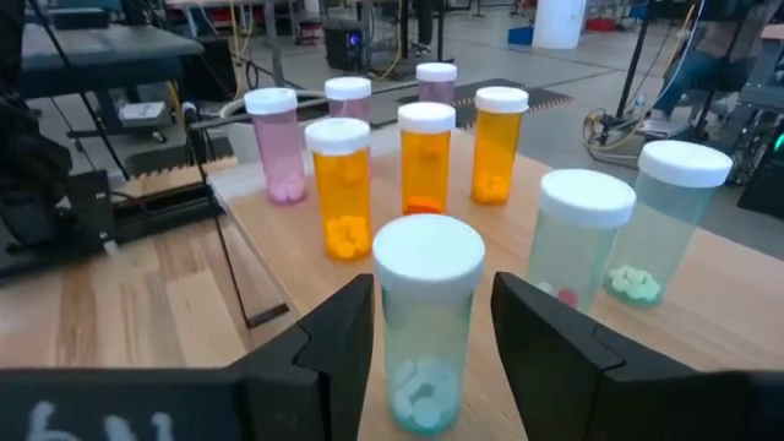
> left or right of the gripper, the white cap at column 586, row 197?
right
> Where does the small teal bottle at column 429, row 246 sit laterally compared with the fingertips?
left: 0.3 centimetres
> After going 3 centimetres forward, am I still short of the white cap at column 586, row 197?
nope
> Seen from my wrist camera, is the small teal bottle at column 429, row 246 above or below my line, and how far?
up: 1.8 centimetres
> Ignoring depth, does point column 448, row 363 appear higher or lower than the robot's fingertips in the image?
lower
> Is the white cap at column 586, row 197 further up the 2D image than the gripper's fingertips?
yep
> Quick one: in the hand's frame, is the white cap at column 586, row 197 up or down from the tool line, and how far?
up: 2.3 centimetres
